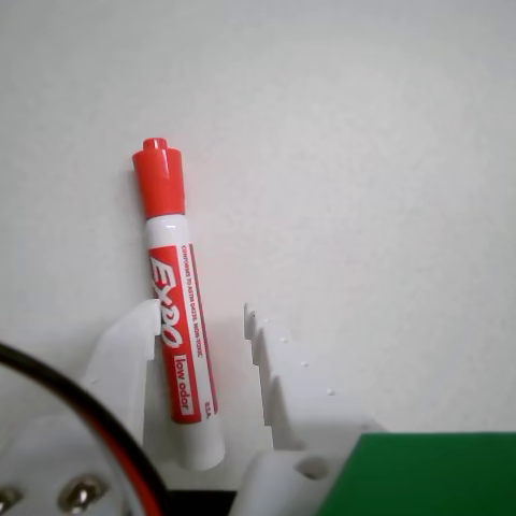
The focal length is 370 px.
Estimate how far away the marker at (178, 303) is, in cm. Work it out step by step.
Physical span ≈ 12.7 cm
Endpoints: (154, 139), (203, 469)
Apparent span = √((203 - 154)² + (469 - 139)²) = 334 px
Distance = focal length × physical span / apparent span = 370 × 12.7 / 334 = 14.1 cm
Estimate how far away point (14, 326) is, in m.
0.16
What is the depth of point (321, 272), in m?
0.16
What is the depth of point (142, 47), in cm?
15.6
